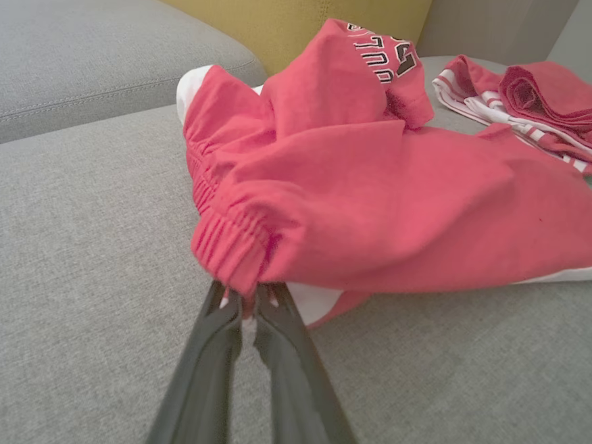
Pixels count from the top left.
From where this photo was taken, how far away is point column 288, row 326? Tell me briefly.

I'd estimate 0.077 m.

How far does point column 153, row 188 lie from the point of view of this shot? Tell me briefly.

0.201 m, roughly.

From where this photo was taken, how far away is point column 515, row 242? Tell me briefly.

Point column 515, row 242 sits about 0.185 m away.

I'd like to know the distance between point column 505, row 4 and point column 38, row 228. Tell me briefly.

Approximately 0.778 m.

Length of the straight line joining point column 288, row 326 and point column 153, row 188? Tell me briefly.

Straight line: 0.160 m.

